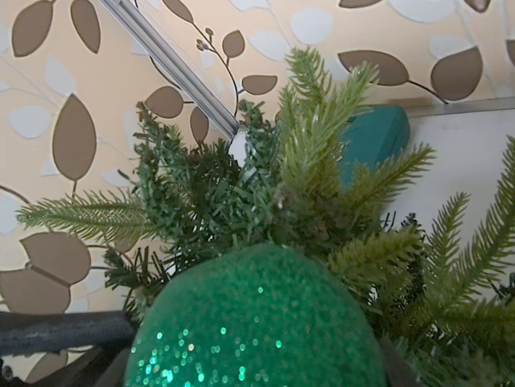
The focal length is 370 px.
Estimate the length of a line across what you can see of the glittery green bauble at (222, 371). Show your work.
Actual size: about 5.1 cm
Edges: (126, 371), (383, 371)
Size in the image = 383 - 126 = 257 px
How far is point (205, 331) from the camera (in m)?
0.07
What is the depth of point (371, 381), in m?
0.07
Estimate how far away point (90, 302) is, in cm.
73.0
